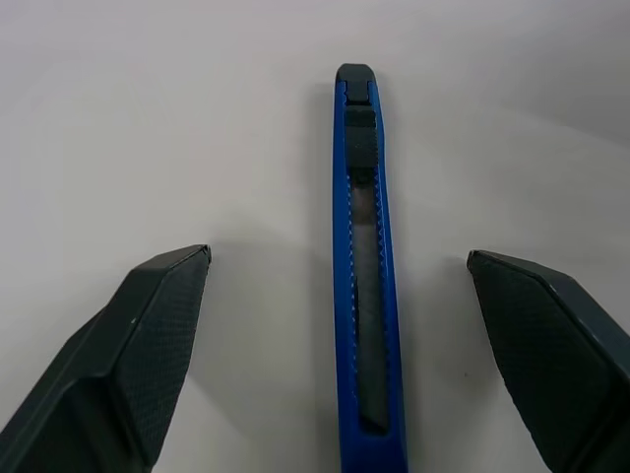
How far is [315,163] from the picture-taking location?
0.116 meters

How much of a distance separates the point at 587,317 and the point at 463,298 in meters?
0.038

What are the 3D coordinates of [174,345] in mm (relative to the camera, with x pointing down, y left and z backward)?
(21, 27, -74)

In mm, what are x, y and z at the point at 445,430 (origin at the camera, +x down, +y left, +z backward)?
(44, -30, -87)

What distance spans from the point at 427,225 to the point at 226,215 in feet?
0.185

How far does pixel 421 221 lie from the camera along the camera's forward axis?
0.358 ft

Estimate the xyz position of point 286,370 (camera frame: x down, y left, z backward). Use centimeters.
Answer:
(3.2, 0.7, -9.3)

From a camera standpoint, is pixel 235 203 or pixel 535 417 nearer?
pixel 535 417

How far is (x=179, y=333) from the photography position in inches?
3.02

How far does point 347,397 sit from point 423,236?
4.8cm

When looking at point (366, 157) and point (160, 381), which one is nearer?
point (160, 381)

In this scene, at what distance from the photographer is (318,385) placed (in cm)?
9.2

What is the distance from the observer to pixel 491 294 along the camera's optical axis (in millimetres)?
87

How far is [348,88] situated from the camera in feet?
0.408

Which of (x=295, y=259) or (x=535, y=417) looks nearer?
(x=535, y=417)

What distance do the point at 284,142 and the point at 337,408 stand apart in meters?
0.077

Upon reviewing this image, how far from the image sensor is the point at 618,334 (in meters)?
0.060

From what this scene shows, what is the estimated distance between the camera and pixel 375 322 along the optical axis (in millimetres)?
92

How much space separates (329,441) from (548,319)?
0.175 ft

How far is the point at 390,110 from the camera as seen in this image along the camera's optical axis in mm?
125

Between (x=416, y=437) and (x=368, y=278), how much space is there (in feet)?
0.124
